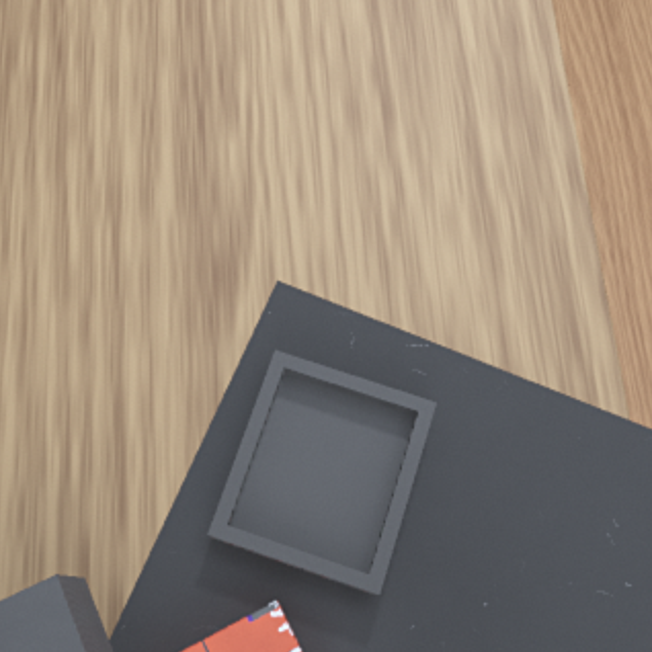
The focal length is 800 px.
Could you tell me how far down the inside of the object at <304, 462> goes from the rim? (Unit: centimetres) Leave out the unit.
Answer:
1.3
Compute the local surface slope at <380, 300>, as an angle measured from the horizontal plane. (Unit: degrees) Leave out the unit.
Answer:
0
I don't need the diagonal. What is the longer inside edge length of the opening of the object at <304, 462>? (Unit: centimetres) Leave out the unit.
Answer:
9.9
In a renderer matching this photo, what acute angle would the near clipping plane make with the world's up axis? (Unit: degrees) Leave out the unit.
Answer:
71
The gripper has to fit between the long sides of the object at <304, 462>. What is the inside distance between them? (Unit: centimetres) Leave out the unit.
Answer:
8.5
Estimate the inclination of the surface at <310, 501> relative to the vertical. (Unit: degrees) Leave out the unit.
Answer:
90
